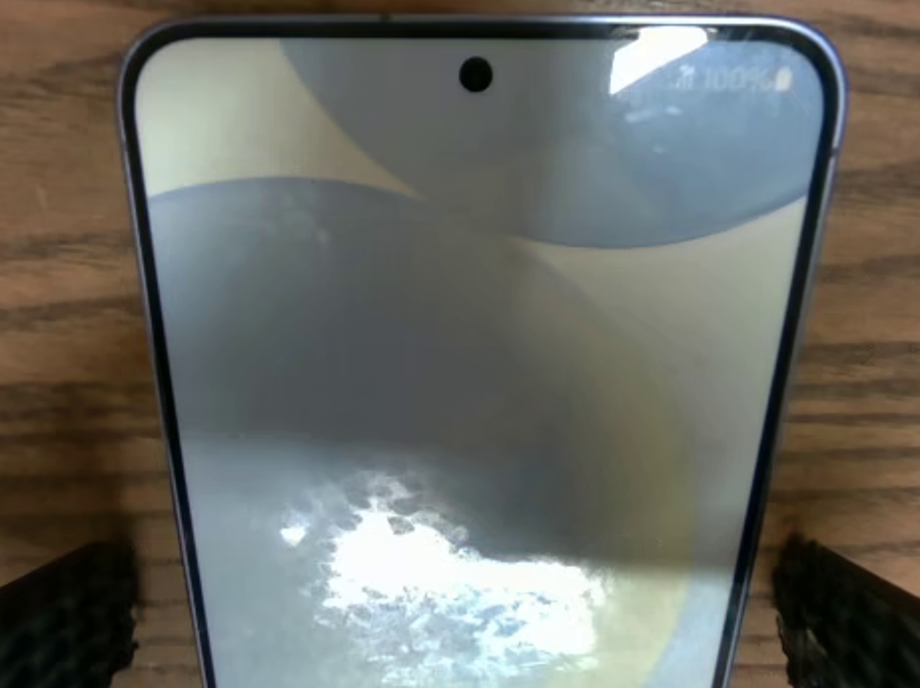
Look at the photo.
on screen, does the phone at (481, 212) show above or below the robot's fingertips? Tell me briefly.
In the camera image, the phone at (481, 212) is above the robot's fingertips.
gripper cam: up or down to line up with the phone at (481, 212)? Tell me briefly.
Move the hand up.
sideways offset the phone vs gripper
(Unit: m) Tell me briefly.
Roughly 0.006 m to the right for the phone.
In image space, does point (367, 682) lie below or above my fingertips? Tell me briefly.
In the image, point (367, 682) is below the fingertips.
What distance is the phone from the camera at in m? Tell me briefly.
Approximately 0.074 m.
